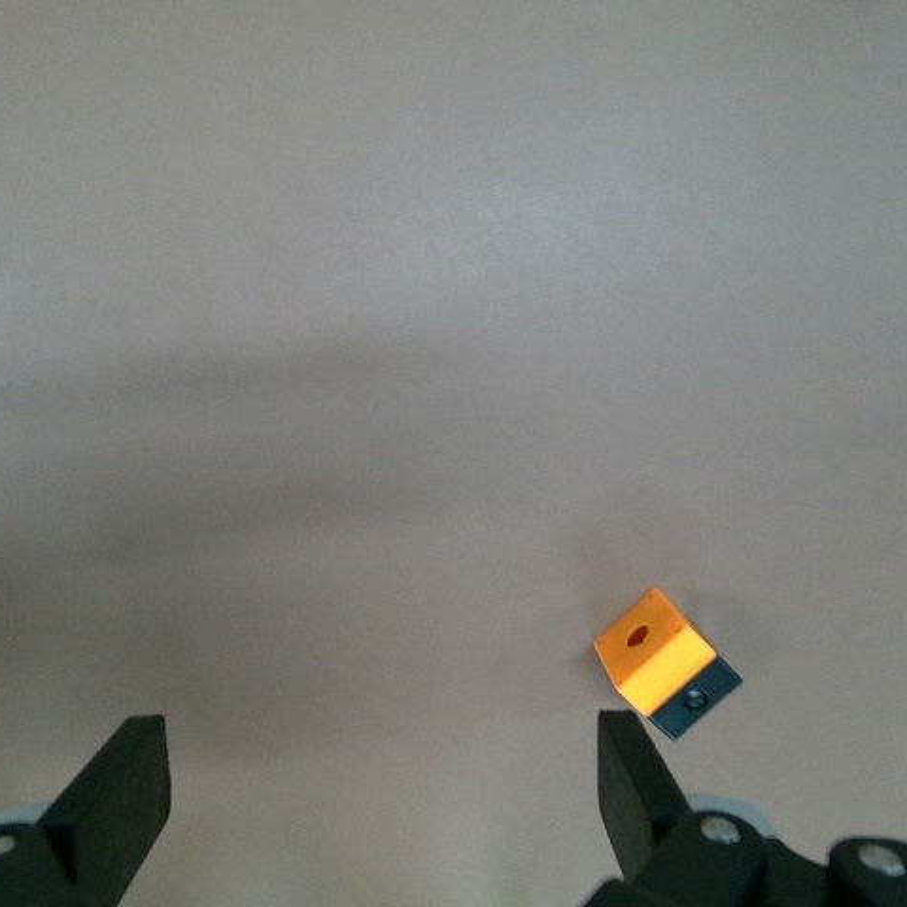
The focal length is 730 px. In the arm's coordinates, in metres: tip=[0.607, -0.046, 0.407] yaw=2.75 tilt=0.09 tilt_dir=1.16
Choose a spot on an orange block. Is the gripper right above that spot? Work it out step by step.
Orange block: at (654, 649)
Going straight down, the gripper lands at: (413, 424)
Error right in the picture ≈ 0.177 m
Error up in the picture ≈ -0.161 m
Picture right, in the arm's axes = (cos(yaw), sin(yaw)) = (cos(2.75), sin(2.75)) = (-0.924, 0.382)
Picture up, in the arm's axes = (-sin(yaw), cos(yaw)) = (-0.382, -0.924)
Move = error right · picture right + error up · picture up = 0.177 · (-0.924, 0.382) + (-0.161) · (-0.382, -0.924) = (-0.102, 0.216) m
Target = tip + move = (0.607, -0.046) + (-0.102, 0.216) = (0.505, 0.170) m
Length of the move = √((-0.102)² + 0.216²) = 0.239 m
Lined up (within 0.02 m)? 0.239 ≥ 0.02, so no
